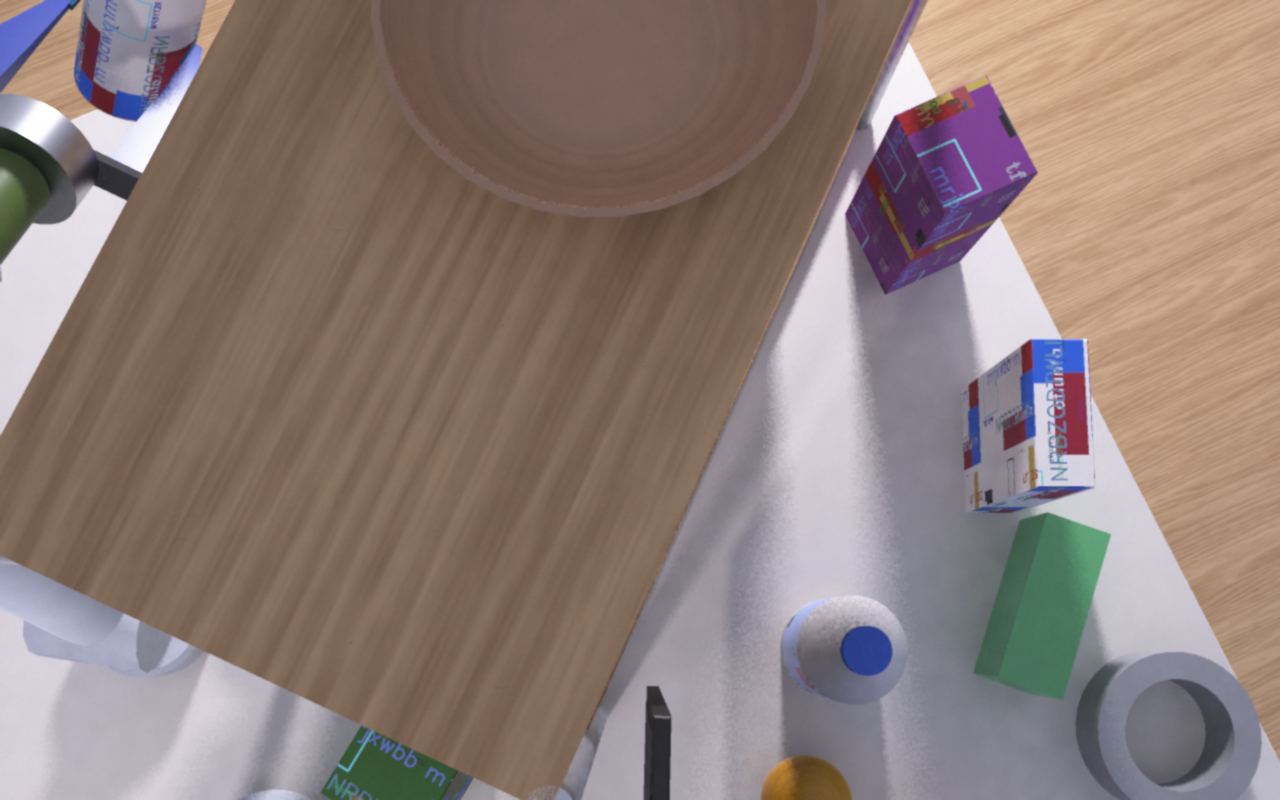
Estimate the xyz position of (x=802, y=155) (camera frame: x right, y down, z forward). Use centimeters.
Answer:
(5.8, -8.7, 47.6)

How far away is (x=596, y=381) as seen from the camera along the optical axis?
1.515ft

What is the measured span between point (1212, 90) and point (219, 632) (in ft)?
6.461

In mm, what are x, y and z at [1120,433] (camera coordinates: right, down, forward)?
(703, 49, 1948)

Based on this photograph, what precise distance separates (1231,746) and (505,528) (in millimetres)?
687

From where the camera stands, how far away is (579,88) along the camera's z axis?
0.476 meters

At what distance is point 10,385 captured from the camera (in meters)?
1.011

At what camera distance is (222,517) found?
0.453 meters

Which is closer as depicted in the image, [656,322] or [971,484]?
[656,322]

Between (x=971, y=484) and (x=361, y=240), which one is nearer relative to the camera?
(x=361, y=240)

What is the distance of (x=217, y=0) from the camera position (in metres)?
2.059

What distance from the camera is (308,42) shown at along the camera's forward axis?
1.584 ft

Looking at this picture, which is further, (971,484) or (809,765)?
(971,484)

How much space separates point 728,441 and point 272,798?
16.28 inches

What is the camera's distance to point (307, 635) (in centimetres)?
44.7

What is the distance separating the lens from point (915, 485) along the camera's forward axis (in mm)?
1001

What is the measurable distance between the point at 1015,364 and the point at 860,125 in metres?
0.267
